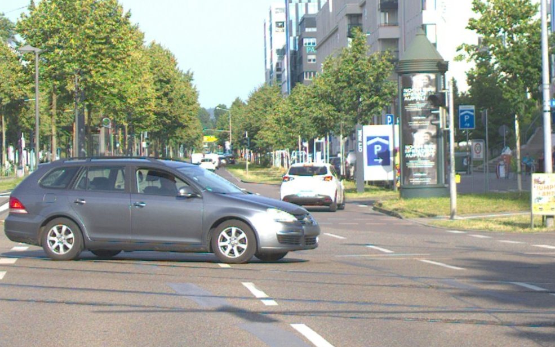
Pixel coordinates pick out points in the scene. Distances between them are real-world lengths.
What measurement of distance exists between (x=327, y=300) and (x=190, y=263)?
22.3 feet

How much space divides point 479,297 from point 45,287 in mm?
5136

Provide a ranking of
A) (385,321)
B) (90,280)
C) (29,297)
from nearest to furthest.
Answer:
(385,321), (29,297), (90,280)

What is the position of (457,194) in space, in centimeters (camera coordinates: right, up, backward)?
(539, -63, -5793)

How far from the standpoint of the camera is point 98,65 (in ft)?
245

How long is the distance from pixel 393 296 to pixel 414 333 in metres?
4.00

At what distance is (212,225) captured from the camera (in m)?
26.5

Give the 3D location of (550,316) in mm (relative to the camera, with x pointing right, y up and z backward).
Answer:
(2444, -1273, -17351)

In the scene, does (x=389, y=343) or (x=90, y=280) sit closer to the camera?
(x=389, y=343)

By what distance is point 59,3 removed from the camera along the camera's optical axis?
65226 mm

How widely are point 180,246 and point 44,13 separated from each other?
39.6 m

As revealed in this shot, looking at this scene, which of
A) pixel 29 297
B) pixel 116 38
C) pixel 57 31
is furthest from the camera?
pixel 116 38

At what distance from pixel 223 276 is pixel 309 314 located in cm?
550

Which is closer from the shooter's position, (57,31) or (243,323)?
(243,323)

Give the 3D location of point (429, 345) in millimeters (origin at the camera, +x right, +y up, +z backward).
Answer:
(1154, -1305, -14733)

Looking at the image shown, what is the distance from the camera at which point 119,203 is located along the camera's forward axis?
2699 cm

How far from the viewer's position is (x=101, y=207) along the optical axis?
27140mm

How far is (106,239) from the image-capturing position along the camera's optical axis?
27.1 metres

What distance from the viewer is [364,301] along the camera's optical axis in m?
19.1

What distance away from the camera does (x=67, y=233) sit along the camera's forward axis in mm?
27288

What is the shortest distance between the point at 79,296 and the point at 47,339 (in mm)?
4913

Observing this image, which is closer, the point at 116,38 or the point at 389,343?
the point at 389,343

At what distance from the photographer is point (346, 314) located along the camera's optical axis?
57.8 ft
